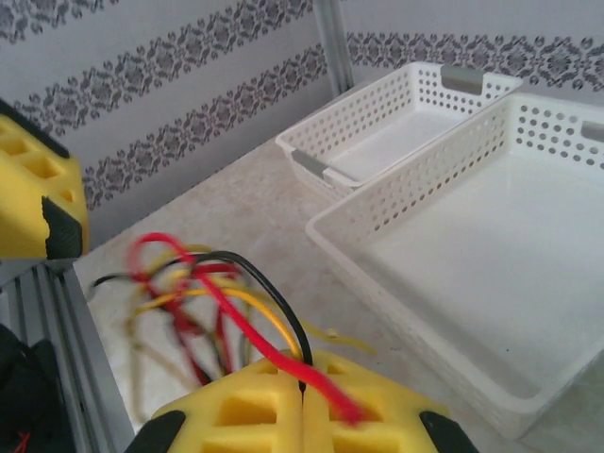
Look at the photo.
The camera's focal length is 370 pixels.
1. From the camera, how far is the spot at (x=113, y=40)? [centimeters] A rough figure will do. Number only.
59
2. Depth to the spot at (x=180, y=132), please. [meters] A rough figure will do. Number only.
0.71
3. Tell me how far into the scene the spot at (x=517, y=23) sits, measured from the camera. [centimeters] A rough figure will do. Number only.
54
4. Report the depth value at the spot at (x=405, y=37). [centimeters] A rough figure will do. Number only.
70
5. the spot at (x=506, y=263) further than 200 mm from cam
yes
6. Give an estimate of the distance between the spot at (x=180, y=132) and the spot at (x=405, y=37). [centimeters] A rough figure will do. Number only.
46
